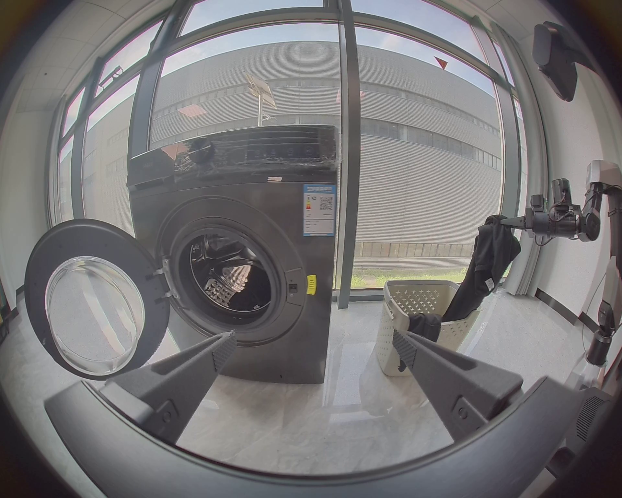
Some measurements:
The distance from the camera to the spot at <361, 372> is 609 mm.
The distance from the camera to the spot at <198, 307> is 453 mm.
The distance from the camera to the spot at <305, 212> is 351 mm.
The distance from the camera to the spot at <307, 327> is 450 mm.
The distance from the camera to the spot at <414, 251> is 1078 mm.
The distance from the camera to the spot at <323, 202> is 345 mm.
